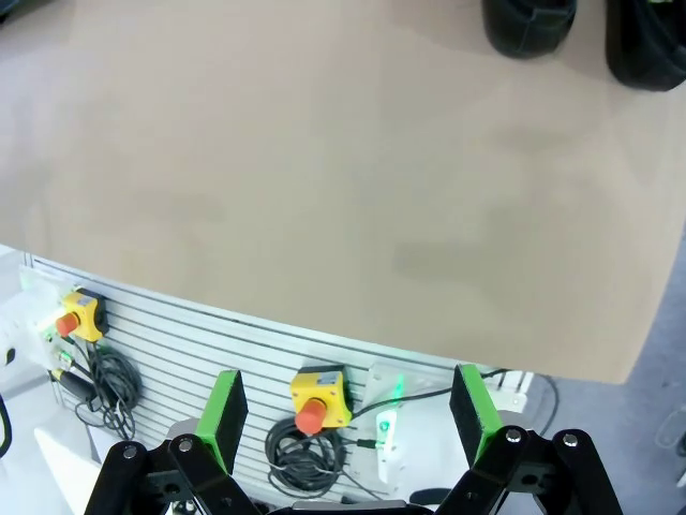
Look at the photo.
Distance, pixel (601,31) to pixel (249,79), in cm? Roughly is fine. Leave out the unit. Answer: 34
Can you tell how far pixel (558,102) is from the camera, in cm? Roughly is fine. Leave out the unit. Answer: 28
Tell me the distance from the viewpoint to pixel (107,151). In cm, please. Roughly is fine. Leave out the unit. Answer: 39
Need depth of pixel (139,206) from the camera. In cm, please. Roughly is fine. Leave out the unit. Answer: 41
From the camera, how far is pixel (51,192), in cm? Roughly is fine. Leave out the unit. Answer: 43
